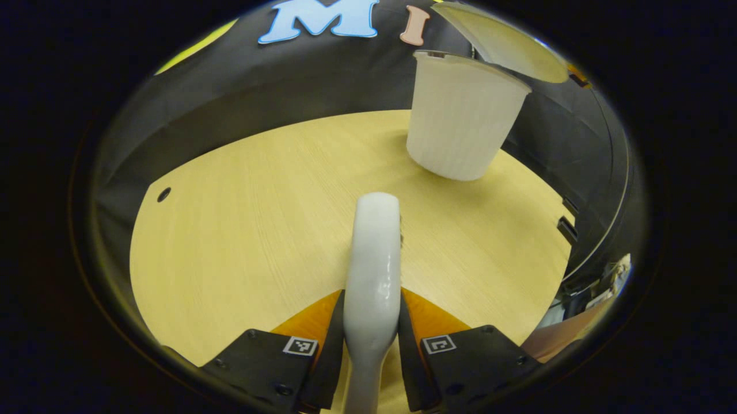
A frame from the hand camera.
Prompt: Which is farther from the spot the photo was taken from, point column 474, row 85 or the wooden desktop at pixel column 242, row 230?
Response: The wooden desktop at pixel column 242, row 230

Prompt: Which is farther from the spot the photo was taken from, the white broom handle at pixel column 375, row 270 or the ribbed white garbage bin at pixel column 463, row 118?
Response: The ribbed white garbage bin

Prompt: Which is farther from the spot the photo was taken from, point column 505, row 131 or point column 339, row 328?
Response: Point column 505, row 131

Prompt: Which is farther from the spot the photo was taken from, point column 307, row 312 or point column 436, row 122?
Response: Point column 436, row 122

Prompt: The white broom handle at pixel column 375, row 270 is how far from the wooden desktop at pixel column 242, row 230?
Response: 23.3 cm

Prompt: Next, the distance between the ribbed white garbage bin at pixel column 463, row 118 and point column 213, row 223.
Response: 45.8 cm

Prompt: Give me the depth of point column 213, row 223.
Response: 23.3 cm

